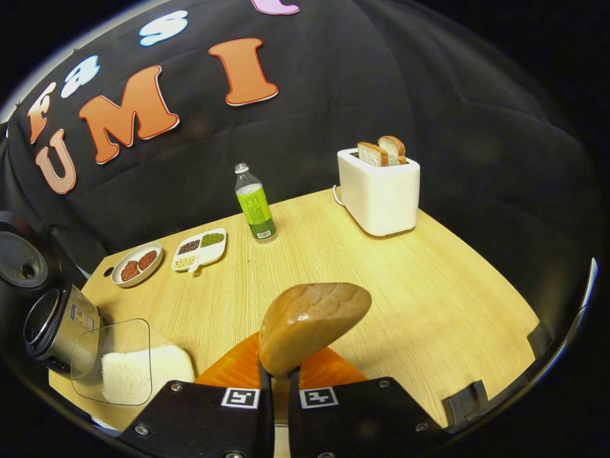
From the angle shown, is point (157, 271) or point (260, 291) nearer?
point (260, 291)

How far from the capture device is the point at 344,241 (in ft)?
1.49

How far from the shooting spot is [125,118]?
41.9cm

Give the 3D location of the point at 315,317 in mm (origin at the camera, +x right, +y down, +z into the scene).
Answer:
(4, 35, 70)

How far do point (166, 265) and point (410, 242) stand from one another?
0.61m

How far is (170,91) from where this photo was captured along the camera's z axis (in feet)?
1.42

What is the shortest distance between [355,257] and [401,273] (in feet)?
0.32

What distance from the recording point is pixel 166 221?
67.2cm

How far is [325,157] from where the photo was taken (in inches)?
27.04

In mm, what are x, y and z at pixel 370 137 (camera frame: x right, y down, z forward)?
(239, -362, 675)

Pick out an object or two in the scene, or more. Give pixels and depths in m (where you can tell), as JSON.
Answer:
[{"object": "rice cooker", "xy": [56, 322]}, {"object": "wooden table", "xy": [436, 304], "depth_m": 0.262}, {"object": "white toaster", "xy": [380, 187], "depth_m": 0.363}]

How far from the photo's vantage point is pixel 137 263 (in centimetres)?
52.0

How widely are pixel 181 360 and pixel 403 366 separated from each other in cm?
31.6

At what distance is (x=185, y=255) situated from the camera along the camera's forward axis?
504 mm

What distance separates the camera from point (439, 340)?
208 millimetres

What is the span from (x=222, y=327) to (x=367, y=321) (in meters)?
0.23

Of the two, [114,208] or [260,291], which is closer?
[260,291]
